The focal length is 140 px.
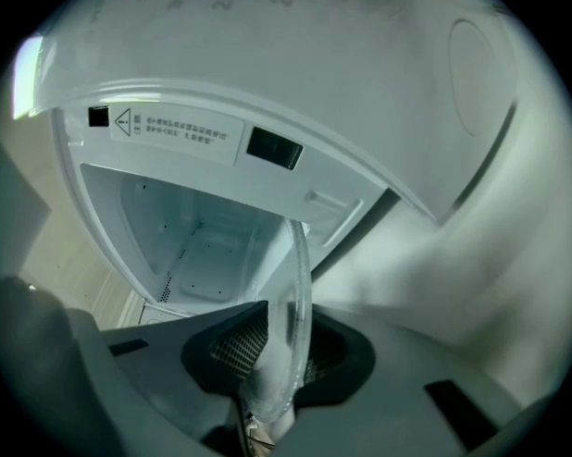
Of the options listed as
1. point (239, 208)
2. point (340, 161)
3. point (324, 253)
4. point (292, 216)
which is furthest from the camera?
point (239, 208)

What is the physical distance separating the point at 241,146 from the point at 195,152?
2.3cm

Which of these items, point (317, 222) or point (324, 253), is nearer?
point (317, 222)

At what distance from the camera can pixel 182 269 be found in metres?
0.29

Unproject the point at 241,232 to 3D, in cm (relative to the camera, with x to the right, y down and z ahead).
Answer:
(-14.1, 1.3, 42.5)

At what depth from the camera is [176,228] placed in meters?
0.29

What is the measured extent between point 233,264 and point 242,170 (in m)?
0.35

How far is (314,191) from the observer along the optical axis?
7.3cm

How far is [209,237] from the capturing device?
1.271 ft

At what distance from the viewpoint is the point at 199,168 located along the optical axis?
0.06 m

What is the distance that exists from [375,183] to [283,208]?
0.06 metres

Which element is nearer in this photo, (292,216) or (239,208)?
(292,216)

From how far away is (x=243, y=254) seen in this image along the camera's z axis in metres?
0.40

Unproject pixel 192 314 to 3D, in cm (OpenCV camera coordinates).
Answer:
(-18.8, 17.1, 22.0)

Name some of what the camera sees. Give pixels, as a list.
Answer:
- clear round glass turntable plate (297, 290)

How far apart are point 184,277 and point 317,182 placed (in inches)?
14.14

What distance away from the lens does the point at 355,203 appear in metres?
0.08

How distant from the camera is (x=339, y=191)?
2.89 inches
